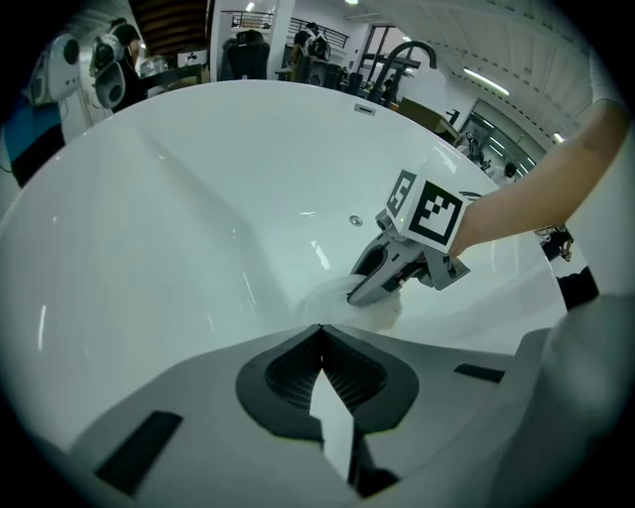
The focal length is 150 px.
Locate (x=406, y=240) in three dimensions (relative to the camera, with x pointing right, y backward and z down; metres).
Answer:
(0.106, -0.167, -0.015)

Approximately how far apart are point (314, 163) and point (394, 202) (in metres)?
0.429

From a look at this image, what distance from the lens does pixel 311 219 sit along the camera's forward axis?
625 millimetres

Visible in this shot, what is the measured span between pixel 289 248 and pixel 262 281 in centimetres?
16.1

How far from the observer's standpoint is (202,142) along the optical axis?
26.7 centimetres

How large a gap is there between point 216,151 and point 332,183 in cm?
43.9

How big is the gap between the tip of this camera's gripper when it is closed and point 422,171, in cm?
16.0

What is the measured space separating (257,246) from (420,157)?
3.655 feet

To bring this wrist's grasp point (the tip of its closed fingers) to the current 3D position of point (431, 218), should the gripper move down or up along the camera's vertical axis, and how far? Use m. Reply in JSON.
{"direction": "up", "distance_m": 0.089}

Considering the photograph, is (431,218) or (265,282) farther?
(265,282)

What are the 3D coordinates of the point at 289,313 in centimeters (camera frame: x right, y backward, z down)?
(-8.2, -39.8, 16.7)

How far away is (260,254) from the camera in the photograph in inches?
18.58

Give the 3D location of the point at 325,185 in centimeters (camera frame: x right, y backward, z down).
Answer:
(2.9, -58.5, -28.1)

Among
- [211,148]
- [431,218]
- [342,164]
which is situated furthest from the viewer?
[342,164]

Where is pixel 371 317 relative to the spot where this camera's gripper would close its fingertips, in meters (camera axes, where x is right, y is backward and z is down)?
(0.066, -0.086, 0.036)

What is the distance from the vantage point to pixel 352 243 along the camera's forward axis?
61.9 centimetres

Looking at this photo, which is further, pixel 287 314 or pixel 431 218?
pixel 287 314

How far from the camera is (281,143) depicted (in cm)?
38.4

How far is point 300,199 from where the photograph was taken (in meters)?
0.568

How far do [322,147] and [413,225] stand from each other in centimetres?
47.7

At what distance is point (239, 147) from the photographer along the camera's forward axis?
0.330 meters

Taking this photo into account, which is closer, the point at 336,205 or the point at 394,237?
the point at 394,237

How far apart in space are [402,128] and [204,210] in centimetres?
89.9

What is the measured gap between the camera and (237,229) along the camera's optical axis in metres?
0.437

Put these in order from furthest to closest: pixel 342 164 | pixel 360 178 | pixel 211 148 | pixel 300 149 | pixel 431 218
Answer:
pixel 360 178 > pixel 342 164 > pixel 300 149 > pixel 211 148 > pixel 431 218

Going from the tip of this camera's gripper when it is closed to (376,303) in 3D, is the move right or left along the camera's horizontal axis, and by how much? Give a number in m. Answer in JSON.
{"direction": "right", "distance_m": 0.074}

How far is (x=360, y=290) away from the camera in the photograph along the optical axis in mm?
195
